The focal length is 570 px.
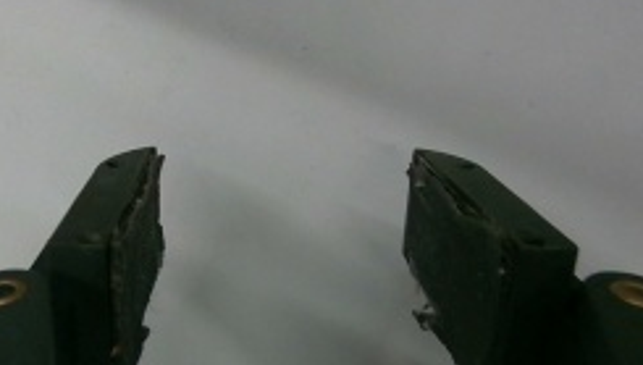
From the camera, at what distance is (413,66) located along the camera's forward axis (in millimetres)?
134

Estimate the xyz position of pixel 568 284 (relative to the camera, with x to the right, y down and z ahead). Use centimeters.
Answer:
(2.8, 1.2, 7.2)

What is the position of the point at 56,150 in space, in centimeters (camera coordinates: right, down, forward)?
(-6.1, -0.7, 12.5)

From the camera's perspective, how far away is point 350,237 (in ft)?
0.395

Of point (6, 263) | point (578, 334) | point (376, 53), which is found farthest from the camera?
point (376, 53)

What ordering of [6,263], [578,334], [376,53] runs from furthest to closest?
[376,53], [6,263], [578,334]

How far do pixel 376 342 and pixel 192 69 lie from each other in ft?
0.240

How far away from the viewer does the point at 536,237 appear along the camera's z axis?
7.3 cm

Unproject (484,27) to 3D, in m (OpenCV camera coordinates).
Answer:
(0.037, -0.036, 0.139)

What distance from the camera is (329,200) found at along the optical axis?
123mm

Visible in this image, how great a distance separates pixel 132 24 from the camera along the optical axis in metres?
0.137

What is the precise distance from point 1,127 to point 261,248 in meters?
0.069

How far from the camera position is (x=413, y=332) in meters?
0.115

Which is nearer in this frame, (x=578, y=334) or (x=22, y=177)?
(x=578, y=334)

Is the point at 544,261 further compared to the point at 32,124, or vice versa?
the point at 32,124

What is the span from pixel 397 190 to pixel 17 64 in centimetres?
9.7

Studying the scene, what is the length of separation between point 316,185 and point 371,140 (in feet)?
0.052

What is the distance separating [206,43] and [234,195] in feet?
0.131

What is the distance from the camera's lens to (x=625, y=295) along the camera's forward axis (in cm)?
7.1

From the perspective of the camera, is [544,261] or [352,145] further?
[352,145]

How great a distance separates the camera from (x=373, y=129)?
0.423 feet

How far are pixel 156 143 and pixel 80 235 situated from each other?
6.2cm

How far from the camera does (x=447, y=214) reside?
85 mm
